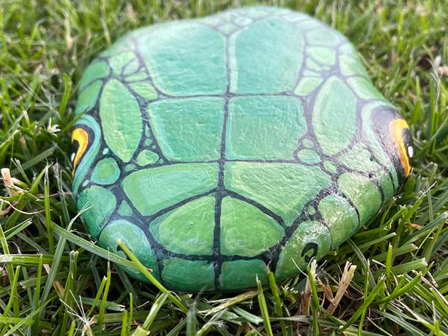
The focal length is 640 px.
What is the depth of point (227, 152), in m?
0.195
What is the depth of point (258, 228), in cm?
18.2
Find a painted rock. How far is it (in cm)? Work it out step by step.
Position in the image: (233, 147)
Opposite edges: (74, 161), (407, 130)
Apparent size = √((407 - 74)² + (161 - 130)²) = 334 px
Physical size ≈ 10.5 cm
Distance = focal length · physical size / apparent size = 640 · 10.5 / 334 = 20.1 cm
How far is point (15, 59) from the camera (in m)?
0.265
